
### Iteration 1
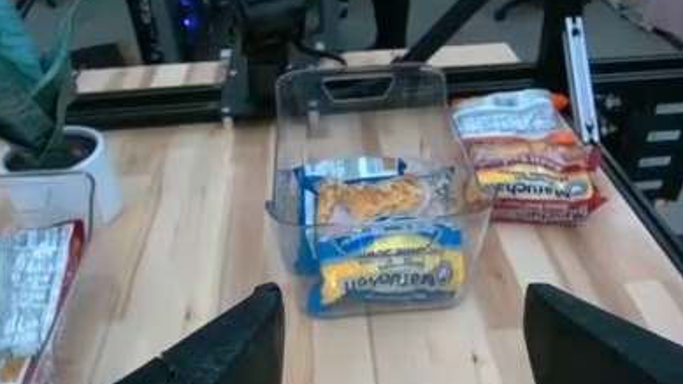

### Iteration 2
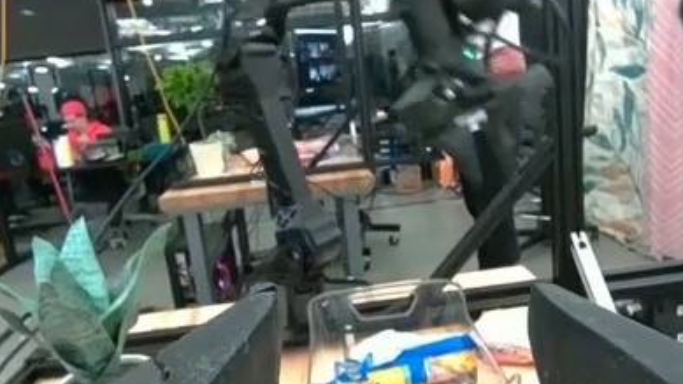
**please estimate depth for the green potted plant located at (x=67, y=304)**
approx. 0.524 metres

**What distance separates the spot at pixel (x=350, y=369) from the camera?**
approx. 0.520 metres

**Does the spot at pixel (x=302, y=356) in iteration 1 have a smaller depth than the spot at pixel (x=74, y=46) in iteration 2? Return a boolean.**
true

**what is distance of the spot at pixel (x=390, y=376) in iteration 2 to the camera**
approx. 0.473 metres

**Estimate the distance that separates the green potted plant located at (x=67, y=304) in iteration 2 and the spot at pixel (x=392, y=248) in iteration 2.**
approx. 3.159 metres

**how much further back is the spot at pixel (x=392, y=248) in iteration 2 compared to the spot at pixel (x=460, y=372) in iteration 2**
approx. 3.134 metres

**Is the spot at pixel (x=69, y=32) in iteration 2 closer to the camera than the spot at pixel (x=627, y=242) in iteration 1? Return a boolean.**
false

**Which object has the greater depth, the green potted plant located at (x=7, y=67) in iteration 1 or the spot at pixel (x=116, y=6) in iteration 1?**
the spot at pixel (x=116, y=6) in iteration 1

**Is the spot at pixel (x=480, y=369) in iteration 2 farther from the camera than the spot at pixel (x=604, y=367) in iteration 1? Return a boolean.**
true

